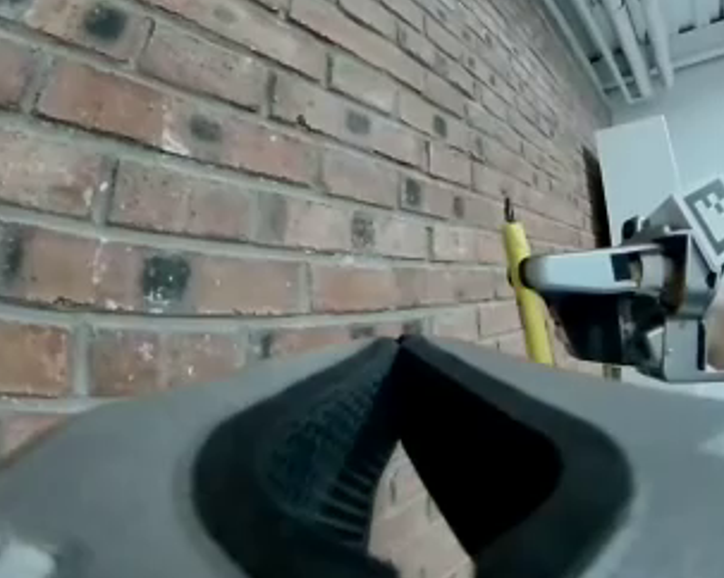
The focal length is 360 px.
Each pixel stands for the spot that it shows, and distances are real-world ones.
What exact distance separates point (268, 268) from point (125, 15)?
24.1 cm

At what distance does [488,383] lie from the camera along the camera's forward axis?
86 millimetres

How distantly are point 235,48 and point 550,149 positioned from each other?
0.88 meters

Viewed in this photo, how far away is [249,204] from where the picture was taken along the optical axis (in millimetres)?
298

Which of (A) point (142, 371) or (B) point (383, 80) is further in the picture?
(B) point (383, 80)

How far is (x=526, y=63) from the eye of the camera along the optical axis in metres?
0.79

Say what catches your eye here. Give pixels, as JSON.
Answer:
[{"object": "knife", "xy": [522, 290]}]

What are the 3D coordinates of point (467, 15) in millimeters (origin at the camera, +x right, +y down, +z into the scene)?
(210, -542, 562)

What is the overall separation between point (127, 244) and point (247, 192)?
0.10 meters

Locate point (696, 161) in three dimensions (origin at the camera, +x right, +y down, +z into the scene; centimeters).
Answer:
(203.9, -62.6, 157.1)

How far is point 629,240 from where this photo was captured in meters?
0.26

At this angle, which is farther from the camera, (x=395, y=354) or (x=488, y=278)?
(x=488, y=278)

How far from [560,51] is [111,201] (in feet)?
5.18

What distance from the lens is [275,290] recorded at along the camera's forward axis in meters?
0.32

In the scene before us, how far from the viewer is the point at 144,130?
9.15 inches

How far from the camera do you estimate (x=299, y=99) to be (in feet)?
1.05

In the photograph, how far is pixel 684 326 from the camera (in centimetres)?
20.9

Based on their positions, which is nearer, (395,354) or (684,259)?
(395,354)
